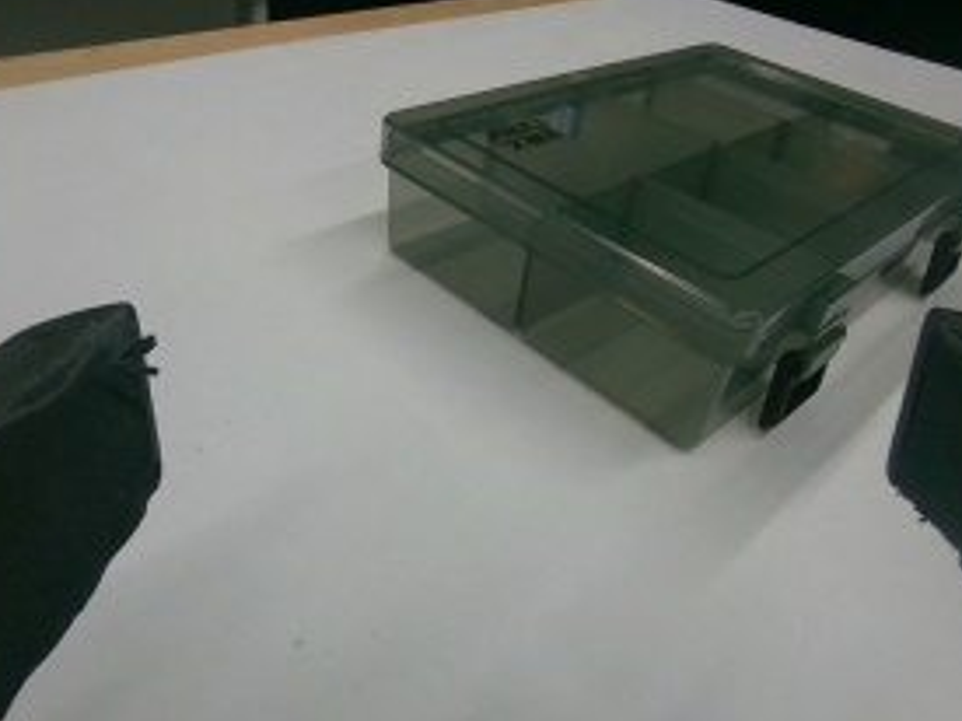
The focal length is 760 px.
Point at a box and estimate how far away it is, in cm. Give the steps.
Position in the image: (655, 204)
Edges: (384, 136), (853, 299)
Size in pixels = √((853 − 384)² + (299 − 136)²) = 497 px
True size ≈ 14.3 cm
Depth = focal length × true size / size in pixels = 760 × 14.3 / 497 = 21.9 cm
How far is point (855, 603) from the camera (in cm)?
16.9
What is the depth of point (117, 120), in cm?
32.4
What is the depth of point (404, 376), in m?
0.21
